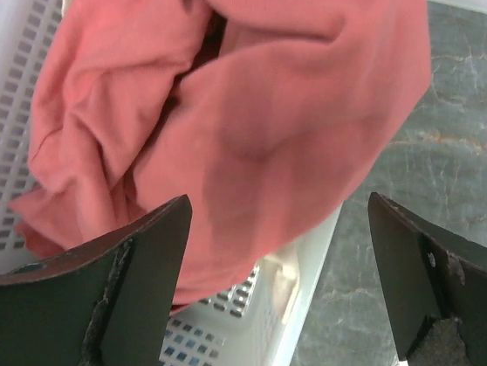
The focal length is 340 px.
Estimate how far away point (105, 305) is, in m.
0.077
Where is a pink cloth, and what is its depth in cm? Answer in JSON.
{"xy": [269, 132], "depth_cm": 14.9}
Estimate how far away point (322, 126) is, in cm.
14.7
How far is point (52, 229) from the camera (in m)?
0.240
